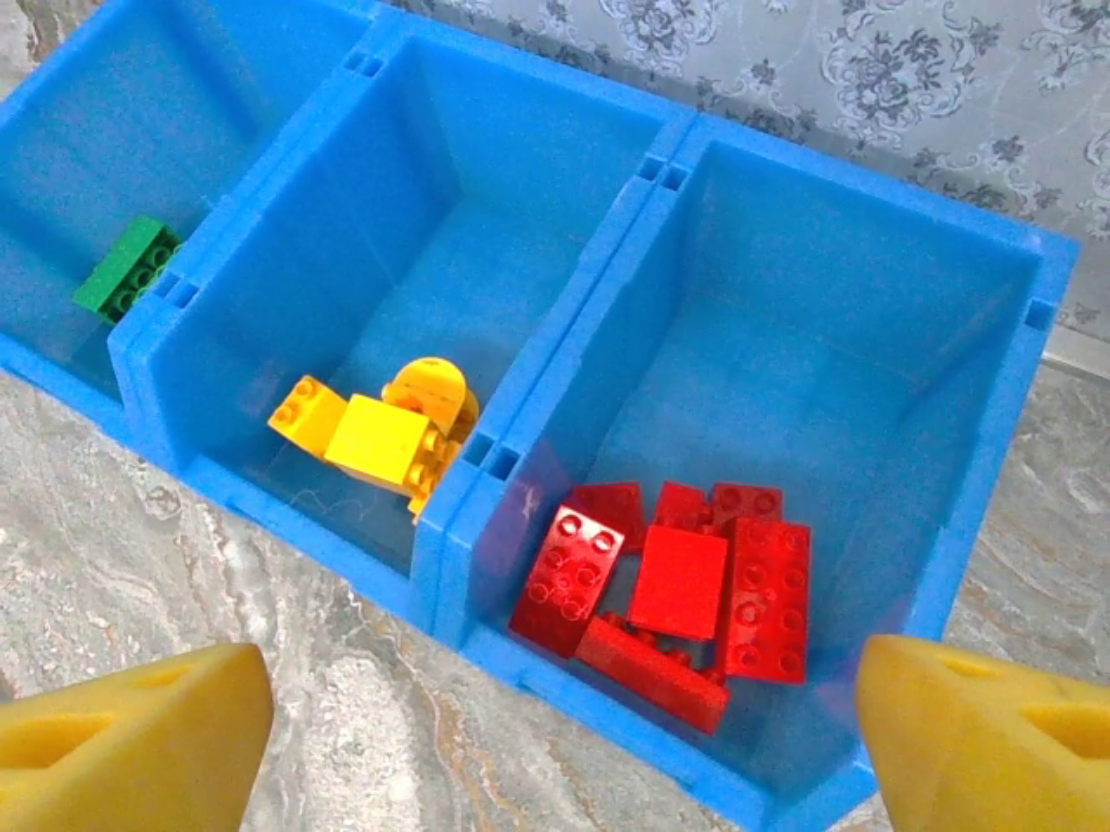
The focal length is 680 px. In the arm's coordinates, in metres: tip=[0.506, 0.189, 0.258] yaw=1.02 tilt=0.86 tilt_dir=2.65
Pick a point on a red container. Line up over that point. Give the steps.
Red container: at (590, 330)
Going straight down, the gripper lands at: (600, 701)
Error right in the image ≈ 0.004 m
Error up in the image ≈ 0.126 m
Image right, in the arm's axes = (cos(yaw), sin(yaw)) = (cos(1.02), sin(1.02)) = (0.523, 0.852)
Image up, in the arm's axes = (-sin(yaw), cos(yaw)) = (-0.852, 0.523)
Move = error right * image right + error up * image up = 0.004 * (0.523, 0.852) + 0.126 * (-0.852, 0.523) = (-0.105, 0.069) m
New position = tip + move = (0.506, 0.189) + (-0.105, 0.069) = (0.401, 0.258) m
Distance to move = sqrt((-0.105)^2 + 0.069^2) = 0.126 m
Already lined up (within 0.02 m)? 0.126 >= 0.02, so no
